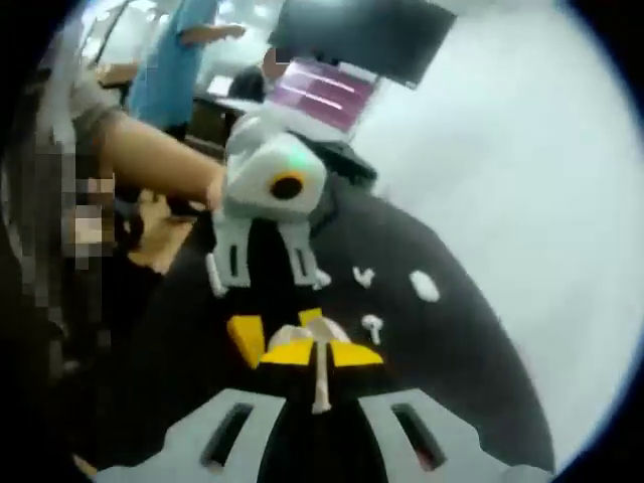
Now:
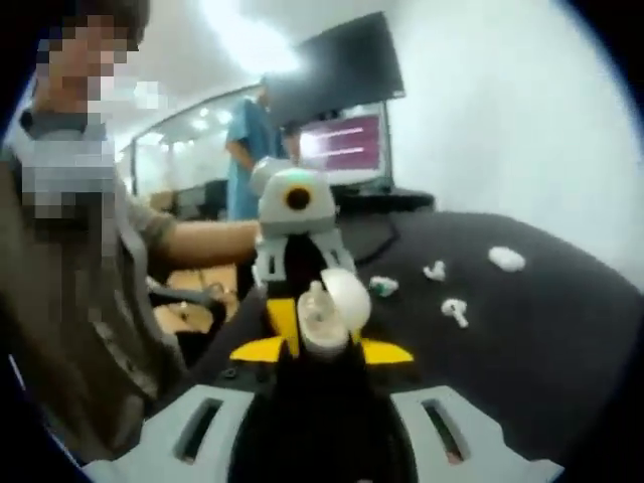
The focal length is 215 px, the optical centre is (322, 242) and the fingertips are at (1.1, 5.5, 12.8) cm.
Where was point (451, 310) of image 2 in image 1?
[370, 326]
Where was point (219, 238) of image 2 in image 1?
[161, 160]
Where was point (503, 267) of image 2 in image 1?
[420, 292]
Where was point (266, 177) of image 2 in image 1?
[255, 142]
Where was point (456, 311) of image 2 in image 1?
[373, 328]
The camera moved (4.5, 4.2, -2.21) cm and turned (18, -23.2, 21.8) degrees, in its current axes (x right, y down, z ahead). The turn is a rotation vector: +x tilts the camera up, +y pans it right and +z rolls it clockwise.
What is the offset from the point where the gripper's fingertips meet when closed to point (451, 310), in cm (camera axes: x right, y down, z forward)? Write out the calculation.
Match in image 1: (370, 326)
Lens distortion: too large to triangulate
Depth by eye ≈ 15.2 cm
Right of the camera ≈ 10.9 cm
Down from the camera ≈ 5.8 cm
From the fingertips = (right, down, depth) - fingertips = (10.9, 5.8, 15.2) - (1.1, 5.5, 12.8) = (9.8, 0.3, 2.4) cm
Between the fingers? no
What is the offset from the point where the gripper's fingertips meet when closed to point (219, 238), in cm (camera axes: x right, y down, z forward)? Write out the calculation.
Match in image 1: (161, 160)
Lens distortion: too large to triangulate
Depth by eye ≈ 31.0 cm
Right of the camera ≈ -16.2 cm
Down from the camera ≈ -0.6 cm
From the fingertips = (right, down, depth) - fingertips = (-16.2, -0.6, 31.0) - (1.1, 5.5, 12.8) = (-17.3, -6.1, 18.2) cm
Between the fingers? no
